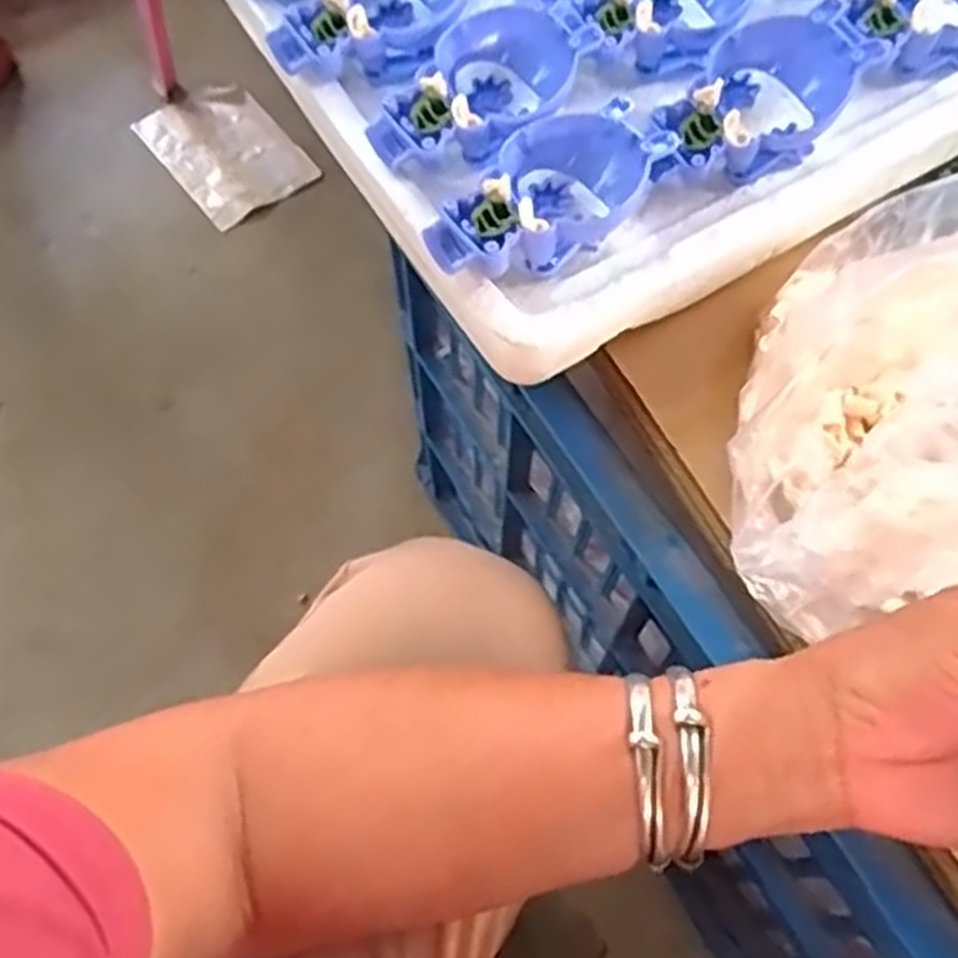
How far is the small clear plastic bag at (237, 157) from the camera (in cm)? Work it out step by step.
Edge pixels: (182, 96), (275, 202)
Real span ≈ 16.3 cm
Apparent span = √((275 - 182)² + (202 - 96)²) = 141 px
Focal length ≈ 900 px
Distance from the camera = focal length × real span / apparent span = 900 × 16.3 / 141 = 104.0 cm
